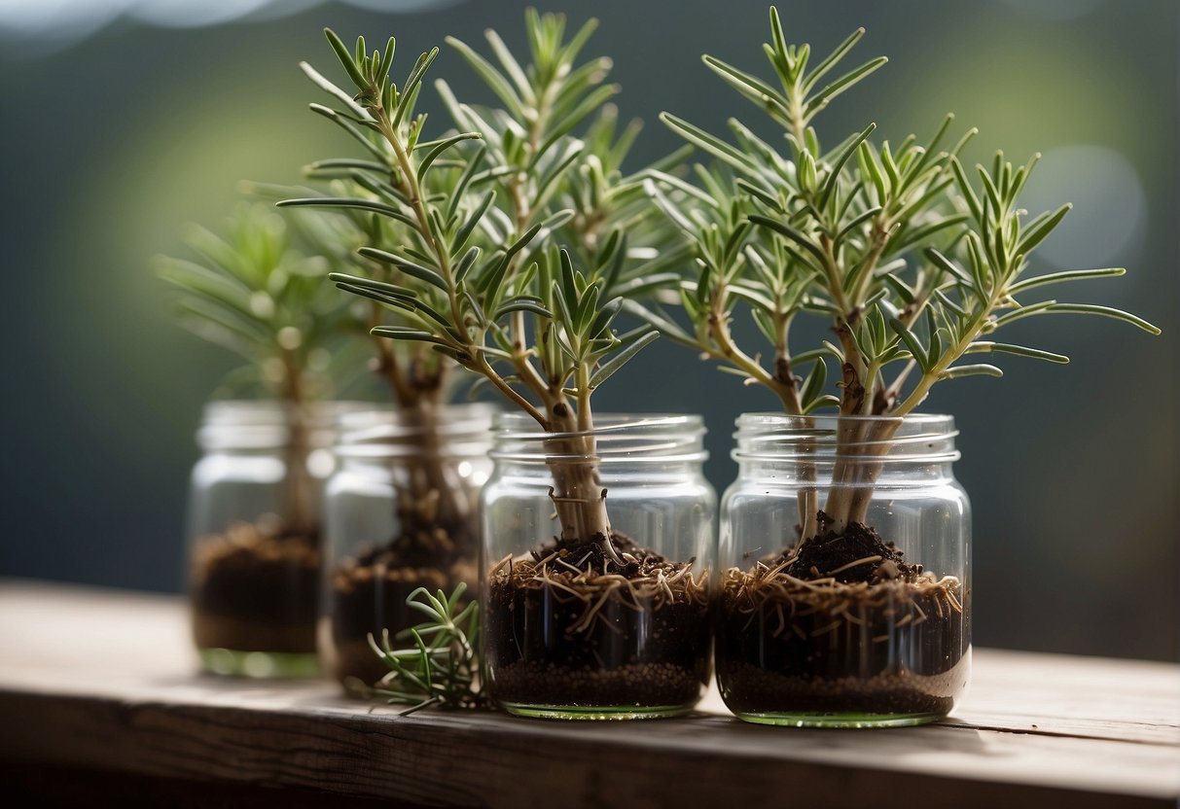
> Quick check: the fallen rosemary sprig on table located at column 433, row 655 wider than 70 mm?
nope
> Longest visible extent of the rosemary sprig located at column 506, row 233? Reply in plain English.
Roughly 151 mm.
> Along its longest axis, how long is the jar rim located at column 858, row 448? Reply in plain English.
around 63 mm
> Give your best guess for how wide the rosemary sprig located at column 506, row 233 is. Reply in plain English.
Somewhere near 92 mm.
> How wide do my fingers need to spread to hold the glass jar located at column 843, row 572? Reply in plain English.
The glass jar located at column 843, row 572: about 69 mm.
